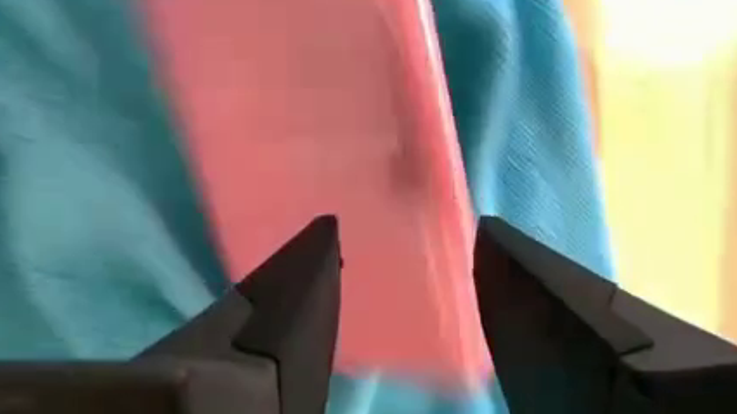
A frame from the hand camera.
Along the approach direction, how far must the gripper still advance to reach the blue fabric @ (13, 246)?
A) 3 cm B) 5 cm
A)
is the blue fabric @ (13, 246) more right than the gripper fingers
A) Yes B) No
B)
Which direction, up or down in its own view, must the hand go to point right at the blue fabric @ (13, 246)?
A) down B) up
A)
